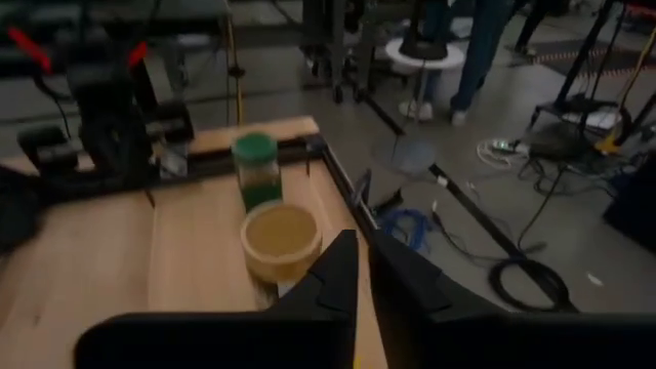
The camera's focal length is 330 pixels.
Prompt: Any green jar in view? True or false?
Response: true

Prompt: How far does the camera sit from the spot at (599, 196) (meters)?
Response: approximately 1.9 metres

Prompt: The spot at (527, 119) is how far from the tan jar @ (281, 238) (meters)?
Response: approximately 2.8 metres

